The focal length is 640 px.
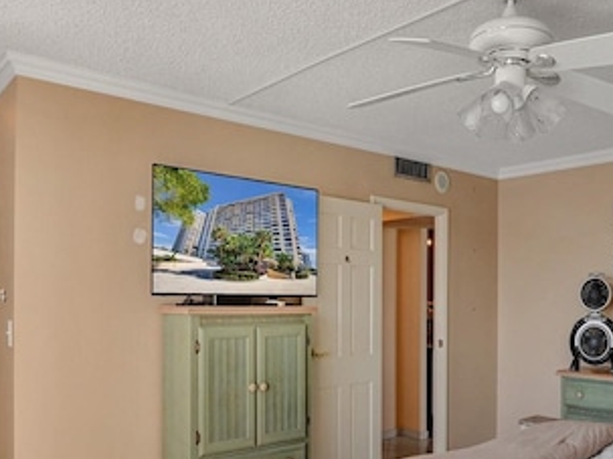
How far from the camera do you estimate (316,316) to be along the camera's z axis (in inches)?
162

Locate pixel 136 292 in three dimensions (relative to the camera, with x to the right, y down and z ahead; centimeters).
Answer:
(-86, 34, 347)

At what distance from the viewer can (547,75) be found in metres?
2.13

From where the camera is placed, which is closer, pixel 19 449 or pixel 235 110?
pixel 19 449

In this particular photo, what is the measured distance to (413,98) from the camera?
11.8 ft

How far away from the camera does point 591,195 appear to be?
461cm

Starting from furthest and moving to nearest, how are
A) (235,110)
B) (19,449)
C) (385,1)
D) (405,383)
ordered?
(405,383) > (235,110) > (19,449) > (385,1)

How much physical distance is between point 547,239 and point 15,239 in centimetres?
365

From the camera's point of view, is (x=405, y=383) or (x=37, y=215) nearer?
(x=37, y=215)

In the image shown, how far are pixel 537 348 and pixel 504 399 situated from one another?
54cm

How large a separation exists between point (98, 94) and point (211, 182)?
2.31 feet

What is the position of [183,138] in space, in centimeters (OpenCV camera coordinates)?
(-65, -48, 372)

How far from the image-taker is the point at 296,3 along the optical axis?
2.54 metres

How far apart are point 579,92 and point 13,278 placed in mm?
2585

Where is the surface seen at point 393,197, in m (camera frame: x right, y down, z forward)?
(0.65, -0.22, 4.65)

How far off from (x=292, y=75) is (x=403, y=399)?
12.1 feet

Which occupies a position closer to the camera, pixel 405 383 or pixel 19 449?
pixel 19 449

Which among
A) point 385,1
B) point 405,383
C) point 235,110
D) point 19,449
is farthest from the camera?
point 405,383

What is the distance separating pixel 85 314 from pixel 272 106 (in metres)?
1.53

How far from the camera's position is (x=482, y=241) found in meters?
5.14

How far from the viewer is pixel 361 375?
4.34 m

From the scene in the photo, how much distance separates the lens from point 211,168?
12.5 ft

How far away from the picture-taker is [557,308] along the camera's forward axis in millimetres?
4740
